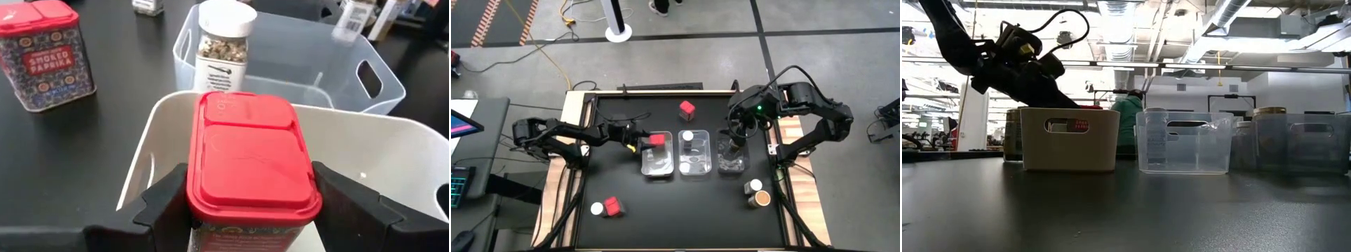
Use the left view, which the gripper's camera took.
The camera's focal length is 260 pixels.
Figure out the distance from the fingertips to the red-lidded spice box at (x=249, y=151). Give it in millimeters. Around 19 mm
